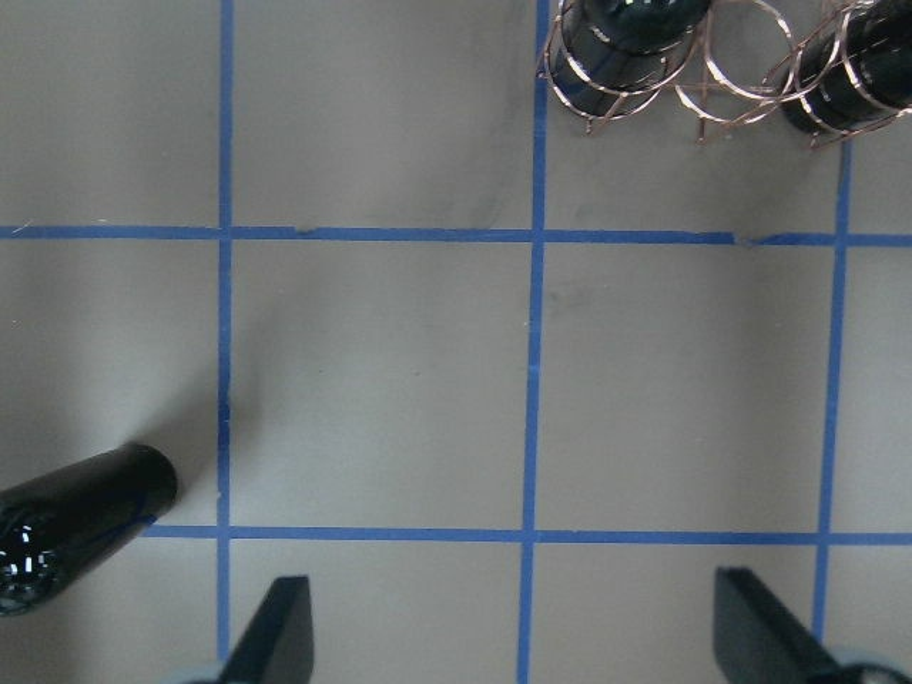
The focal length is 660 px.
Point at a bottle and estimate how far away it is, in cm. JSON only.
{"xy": [71, 516], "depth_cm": 41.4}
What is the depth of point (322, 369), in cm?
52.6
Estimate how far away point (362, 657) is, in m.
0.54
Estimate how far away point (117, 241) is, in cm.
51.9
